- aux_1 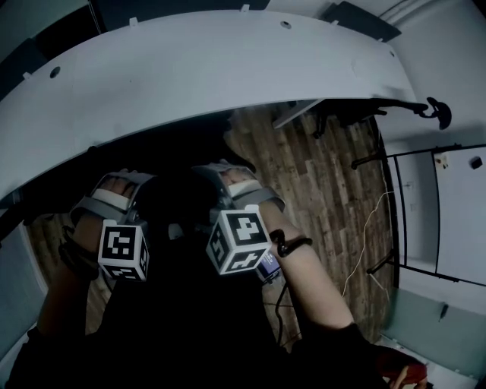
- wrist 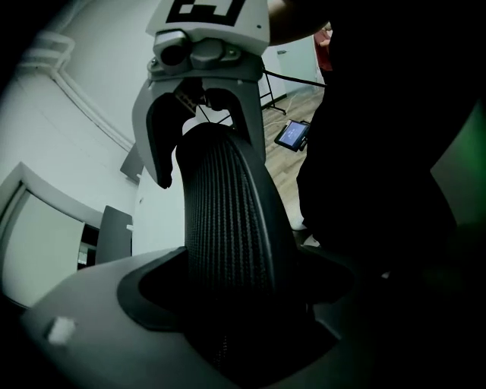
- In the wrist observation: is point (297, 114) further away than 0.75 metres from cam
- yes
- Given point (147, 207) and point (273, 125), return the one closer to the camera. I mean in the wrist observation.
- point (147, 207)
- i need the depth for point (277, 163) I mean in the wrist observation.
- 1.44 metres
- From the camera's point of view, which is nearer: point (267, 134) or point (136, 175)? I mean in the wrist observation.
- point (136, 175)
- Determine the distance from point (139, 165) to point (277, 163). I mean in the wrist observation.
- 1.74 metres
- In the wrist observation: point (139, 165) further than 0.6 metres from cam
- yes
